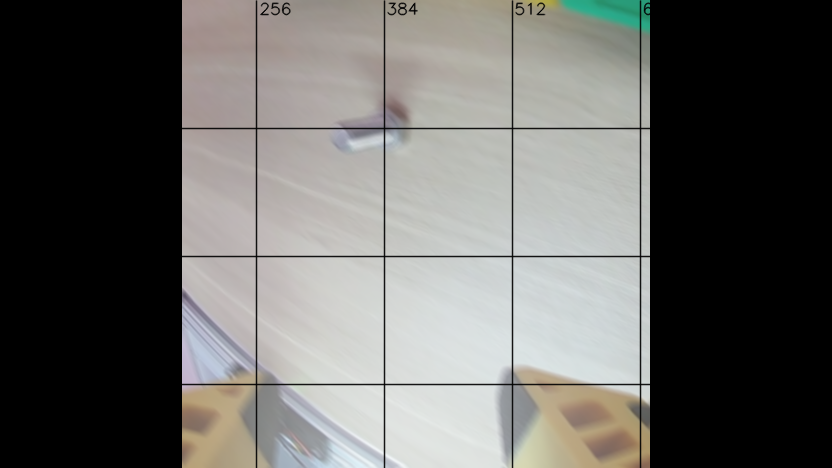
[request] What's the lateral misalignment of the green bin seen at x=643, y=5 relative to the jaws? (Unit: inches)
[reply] Estimate: 3.9 in right.
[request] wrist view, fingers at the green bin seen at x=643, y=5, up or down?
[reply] Shift up, then it points at the green bin seen at x=643, y=5.
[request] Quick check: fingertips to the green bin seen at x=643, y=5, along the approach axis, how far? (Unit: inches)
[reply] The green bin seen at x=643, y=5 is 2.8 in ahead.
